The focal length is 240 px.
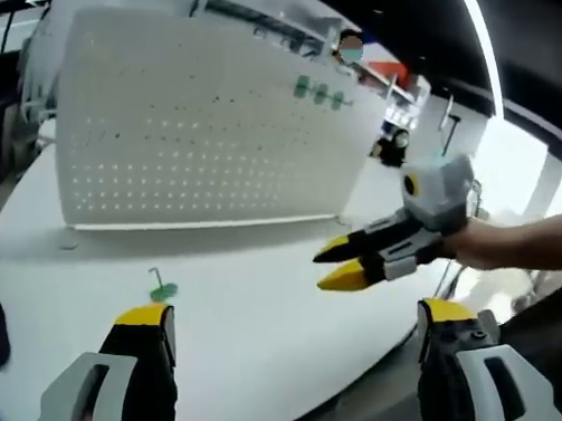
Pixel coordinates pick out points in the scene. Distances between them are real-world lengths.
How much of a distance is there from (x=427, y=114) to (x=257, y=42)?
5699 mm

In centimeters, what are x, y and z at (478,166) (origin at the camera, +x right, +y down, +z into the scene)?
(427.5, -86.9, 375.9)

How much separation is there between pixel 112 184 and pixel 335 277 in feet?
1.20

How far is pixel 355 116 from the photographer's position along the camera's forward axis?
52.1 cm

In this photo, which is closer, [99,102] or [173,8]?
[99,102]

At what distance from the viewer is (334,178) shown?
608mm

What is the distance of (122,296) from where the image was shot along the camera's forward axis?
26.7cm

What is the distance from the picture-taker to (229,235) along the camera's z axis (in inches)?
18.83

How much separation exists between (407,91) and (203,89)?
5.05m

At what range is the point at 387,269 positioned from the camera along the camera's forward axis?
0.662 feet

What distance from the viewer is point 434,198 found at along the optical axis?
0.620 ft

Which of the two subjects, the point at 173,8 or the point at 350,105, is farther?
the point at 173,8

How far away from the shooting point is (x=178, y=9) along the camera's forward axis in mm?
1695

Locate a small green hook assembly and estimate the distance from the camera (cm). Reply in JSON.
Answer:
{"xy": [163, 288], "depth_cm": 31.0}

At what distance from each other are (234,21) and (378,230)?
9.411 ft

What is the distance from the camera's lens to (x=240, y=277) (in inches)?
15.33

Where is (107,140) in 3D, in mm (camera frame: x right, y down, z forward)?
(-269, -102, 283)

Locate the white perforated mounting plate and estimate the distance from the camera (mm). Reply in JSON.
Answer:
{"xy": [188, 130], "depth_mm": 350}

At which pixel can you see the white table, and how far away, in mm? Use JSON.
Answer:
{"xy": [267, 313], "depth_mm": 340}

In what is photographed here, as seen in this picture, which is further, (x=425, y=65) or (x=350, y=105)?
(x=425, y=65)
